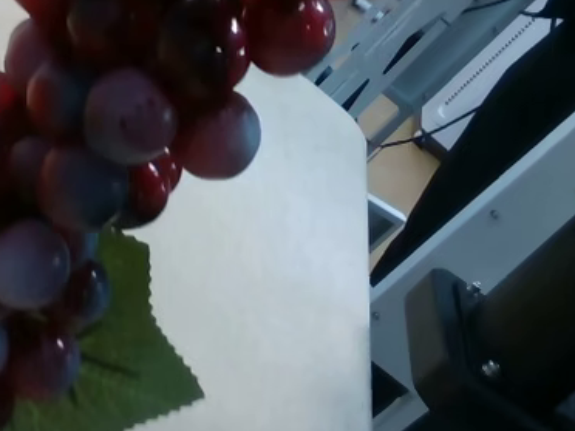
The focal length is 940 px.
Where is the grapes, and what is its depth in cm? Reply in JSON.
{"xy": [124, 124], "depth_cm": 16.5}
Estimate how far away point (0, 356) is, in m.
0.19
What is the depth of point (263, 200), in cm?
56.7
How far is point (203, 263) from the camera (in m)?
0.48
